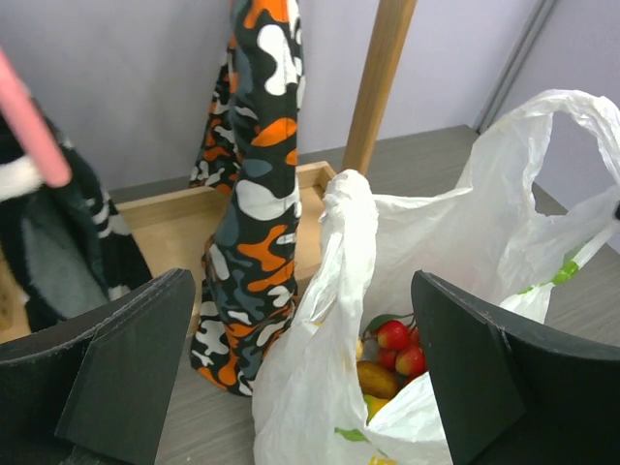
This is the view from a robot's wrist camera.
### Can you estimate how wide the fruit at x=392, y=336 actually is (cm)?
3.6 cm

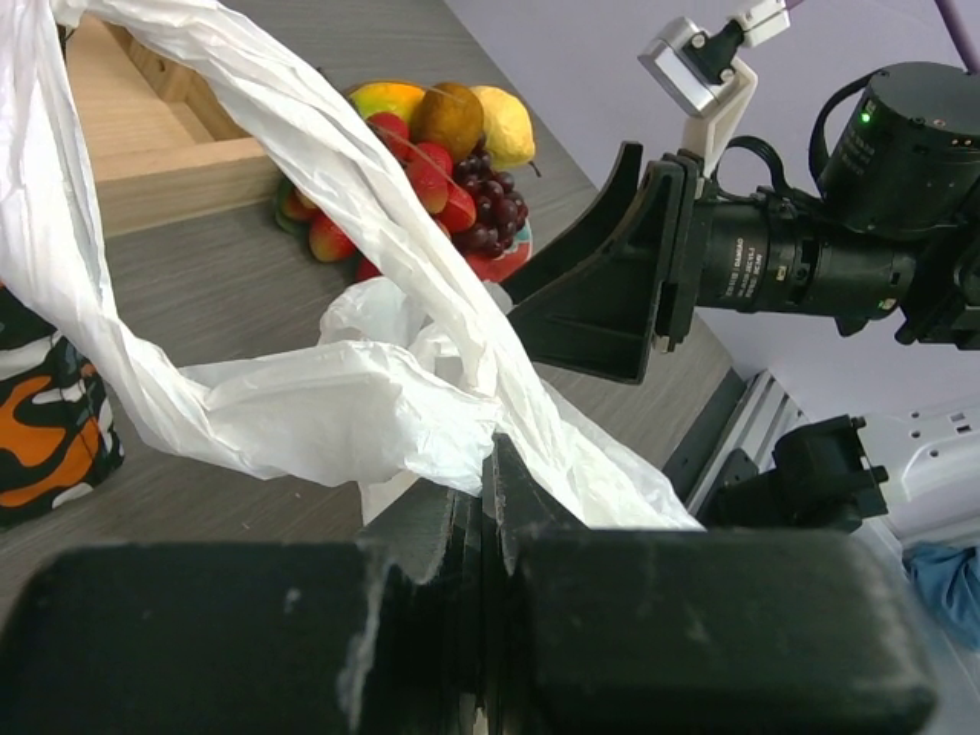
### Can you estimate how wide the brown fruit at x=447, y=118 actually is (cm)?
5.2 cm

